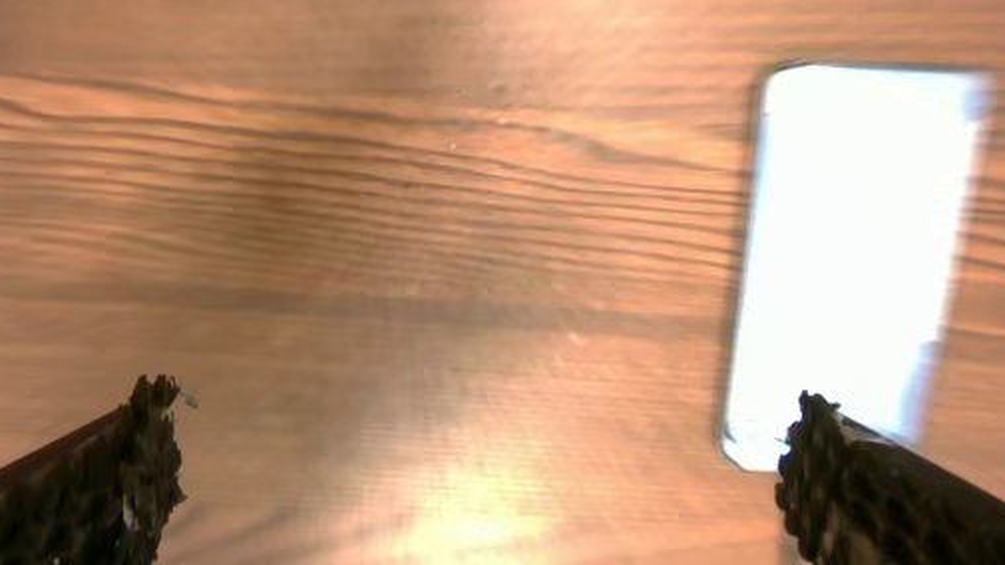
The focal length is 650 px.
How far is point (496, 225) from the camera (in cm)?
24.4
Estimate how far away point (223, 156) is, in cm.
23.4
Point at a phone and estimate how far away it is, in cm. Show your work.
Pixel: (870, 128)
Edges: (839, 400), (878, 66)
Size in the image = √((878 − 839)² + (400 − 66)²) = 336 px
Actual size ≈ 13.3 cm
Depth = focal length × actual size ÷ size in the image = 650 × 13.3 ÷ 336 = 25.7 cm
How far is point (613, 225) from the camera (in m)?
0.247
